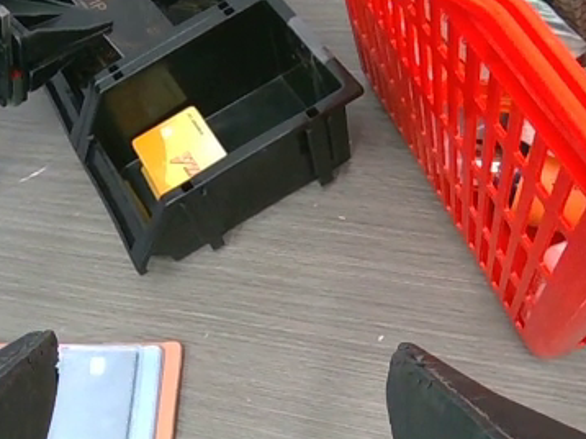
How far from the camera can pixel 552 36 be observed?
0.623 feet

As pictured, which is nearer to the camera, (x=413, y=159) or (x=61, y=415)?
(x=61, y=415)

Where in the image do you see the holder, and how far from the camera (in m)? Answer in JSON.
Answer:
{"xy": [267, 176], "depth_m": 0.422}

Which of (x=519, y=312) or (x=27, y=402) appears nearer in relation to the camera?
(x=27, y=402)

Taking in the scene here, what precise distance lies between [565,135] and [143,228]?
28.8cm

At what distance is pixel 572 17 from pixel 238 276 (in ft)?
0.803

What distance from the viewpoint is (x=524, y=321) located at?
36.7cm

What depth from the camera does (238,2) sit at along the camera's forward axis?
0.456 m

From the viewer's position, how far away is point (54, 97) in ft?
1.633

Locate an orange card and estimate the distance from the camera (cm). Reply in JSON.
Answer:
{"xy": [180, 148], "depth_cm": 46.5}

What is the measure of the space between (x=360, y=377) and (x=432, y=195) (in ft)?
0.443

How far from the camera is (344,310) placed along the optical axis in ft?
1.352

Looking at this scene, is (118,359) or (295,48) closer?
(118,359)

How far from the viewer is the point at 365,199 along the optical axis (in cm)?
45.1

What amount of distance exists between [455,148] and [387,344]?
13.0 centimetres

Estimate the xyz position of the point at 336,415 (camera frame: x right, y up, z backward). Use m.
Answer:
(0.026, -0.117, -0.379)

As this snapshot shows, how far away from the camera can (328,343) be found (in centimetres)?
40.3

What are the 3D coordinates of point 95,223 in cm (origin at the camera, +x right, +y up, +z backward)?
(-14.9, -0.3, -47.5)

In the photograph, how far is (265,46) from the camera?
0.487 m
